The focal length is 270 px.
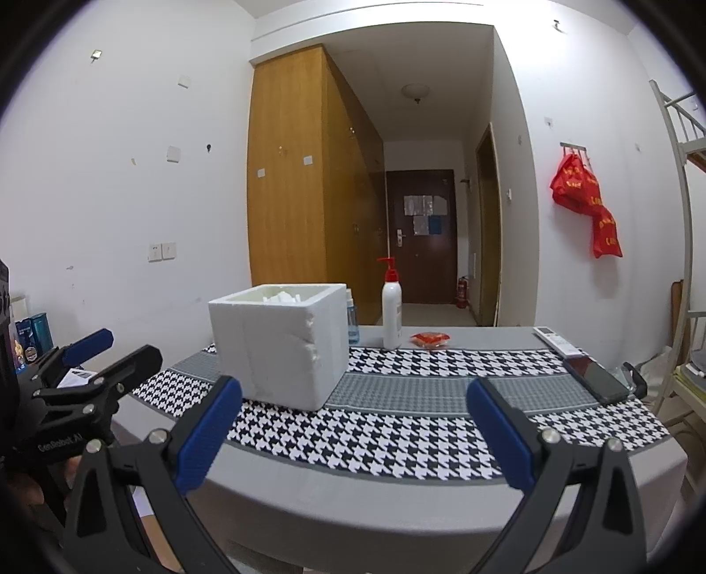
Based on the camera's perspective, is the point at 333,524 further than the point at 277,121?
No

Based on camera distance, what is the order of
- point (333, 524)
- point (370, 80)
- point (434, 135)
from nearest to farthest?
point (333, 524), point (370, 80), point (434, 135)

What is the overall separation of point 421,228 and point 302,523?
4.05 m

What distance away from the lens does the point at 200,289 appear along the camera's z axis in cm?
138.1

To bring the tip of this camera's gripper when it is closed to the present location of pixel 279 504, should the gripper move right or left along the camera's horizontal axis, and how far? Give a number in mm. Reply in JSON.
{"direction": "left", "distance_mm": 74}

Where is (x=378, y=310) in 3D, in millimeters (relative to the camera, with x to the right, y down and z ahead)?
(309, 121, 3377)

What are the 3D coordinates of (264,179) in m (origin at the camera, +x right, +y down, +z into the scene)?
(-0.613, -0.836, 1.669)

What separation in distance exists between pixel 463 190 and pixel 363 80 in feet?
7.46

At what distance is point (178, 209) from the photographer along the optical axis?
116.2 cm

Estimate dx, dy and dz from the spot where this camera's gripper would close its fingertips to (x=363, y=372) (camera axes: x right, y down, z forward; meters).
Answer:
(0.018, 0.098, 0.366)

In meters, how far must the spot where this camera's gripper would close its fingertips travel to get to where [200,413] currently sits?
0.07

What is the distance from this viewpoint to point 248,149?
165.0 cm

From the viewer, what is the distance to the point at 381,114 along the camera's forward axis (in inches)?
107.87

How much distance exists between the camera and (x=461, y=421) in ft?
1.05

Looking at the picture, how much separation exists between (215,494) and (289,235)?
1.64 m

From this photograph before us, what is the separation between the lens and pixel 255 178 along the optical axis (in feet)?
5.53

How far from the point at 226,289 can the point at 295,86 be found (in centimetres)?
151.9

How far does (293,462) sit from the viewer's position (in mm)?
267

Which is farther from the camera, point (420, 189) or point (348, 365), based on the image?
point (420, 189)

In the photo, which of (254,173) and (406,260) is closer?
(254,173)

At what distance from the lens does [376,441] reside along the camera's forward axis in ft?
0.99

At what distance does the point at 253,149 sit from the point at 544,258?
79.56 inches

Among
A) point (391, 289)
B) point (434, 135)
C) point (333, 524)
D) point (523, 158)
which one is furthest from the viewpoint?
point (434, 135)

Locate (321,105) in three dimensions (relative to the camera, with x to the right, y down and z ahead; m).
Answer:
(-0.211, -1.294, 1.451)

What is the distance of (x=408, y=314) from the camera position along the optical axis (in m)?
3.57

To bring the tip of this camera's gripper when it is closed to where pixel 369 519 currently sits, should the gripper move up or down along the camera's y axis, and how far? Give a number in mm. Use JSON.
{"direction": "down", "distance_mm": 164}

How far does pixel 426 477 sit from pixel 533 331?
0.57 meters
